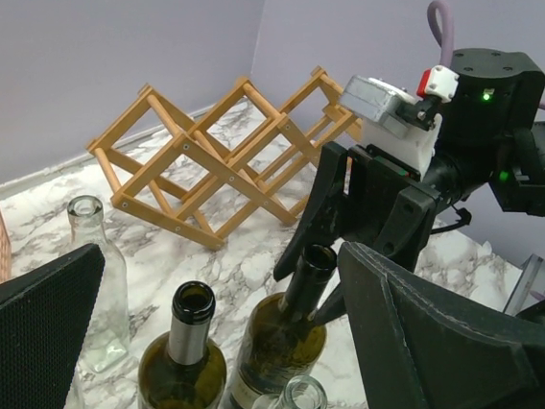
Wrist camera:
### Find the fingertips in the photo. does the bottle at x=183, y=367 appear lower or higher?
In the photo, the bottle at x=183, y=367 appears lower than the fingertips.

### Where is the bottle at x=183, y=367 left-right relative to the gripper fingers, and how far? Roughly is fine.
Approximately 4 centimetres left.

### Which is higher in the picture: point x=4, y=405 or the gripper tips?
The gripper tips are higher in the picture.

